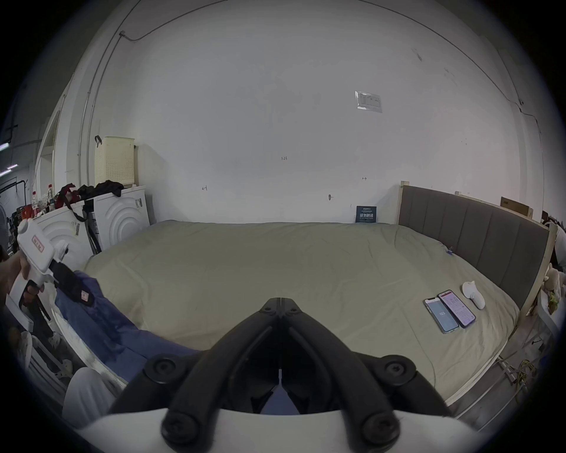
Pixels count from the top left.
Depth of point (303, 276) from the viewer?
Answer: About 54.9 cm.
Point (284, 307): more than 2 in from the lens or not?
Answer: yes
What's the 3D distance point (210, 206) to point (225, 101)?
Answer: About 85.5 cm, straight-line.
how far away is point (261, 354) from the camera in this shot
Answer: It's 6.6 cm away.
